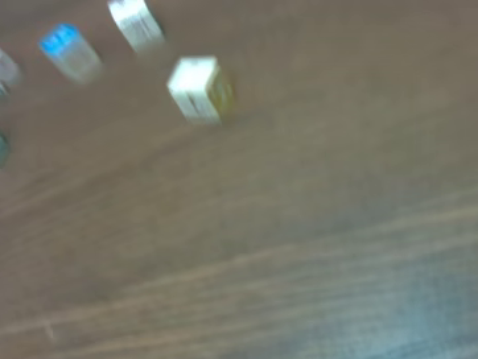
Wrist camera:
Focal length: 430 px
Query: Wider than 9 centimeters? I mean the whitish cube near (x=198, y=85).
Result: no
